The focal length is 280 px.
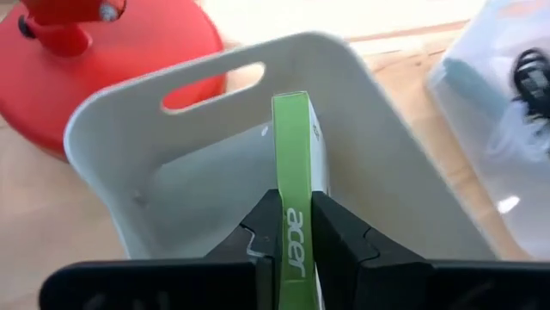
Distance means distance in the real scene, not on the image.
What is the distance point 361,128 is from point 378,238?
0.112 meters

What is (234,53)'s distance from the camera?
0.137 m

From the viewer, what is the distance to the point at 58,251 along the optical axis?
6.29 inches

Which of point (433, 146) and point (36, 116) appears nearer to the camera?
point (36, 116)

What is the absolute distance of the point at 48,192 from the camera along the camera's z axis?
17.0 cm

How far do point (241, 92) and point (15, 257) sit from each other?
0.519 ft

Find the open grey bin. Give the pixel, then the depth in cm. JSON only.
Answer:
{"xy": [180, 176], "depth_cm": 18.8}

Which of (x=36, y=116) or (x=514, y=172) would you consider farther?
(x=514, y=172)

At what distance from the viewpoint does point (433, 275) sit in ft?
0.123

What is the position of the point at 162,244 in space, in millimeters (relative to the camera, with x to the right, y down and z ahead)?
(-71, 53, 171)

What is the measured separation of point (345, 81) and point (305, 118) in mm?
73

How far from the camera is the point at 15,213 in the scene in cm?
16.3

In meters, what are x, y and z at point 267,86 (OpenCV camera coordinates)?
(-0.006, -0.044, 0.173)

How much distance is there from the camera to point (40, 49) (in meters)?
0.173

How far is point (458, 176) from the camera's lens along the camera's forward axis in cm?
23.2

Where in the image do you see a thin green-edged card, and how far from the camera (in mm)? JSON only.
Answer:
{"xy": [292, 164], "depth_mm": 98}

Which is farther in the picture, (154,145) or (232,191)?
(232,191)

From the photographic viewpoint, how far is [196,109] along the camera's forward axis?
0.519 feet

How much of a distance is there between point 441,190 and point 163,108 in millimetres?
150
